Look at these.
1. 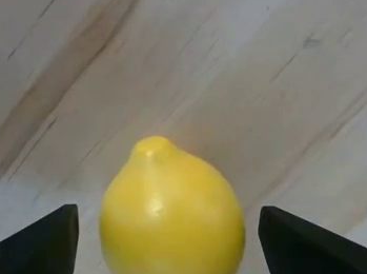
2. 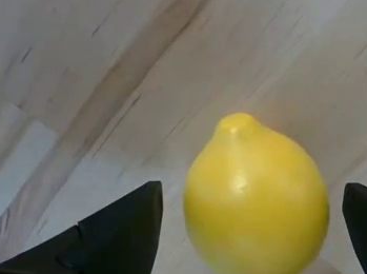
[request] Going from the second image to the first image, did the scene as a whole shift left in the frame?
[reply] yes
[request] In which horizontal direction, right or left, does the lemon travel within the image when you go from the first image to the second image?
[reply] right
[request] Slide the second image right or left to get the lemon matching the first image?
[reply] left
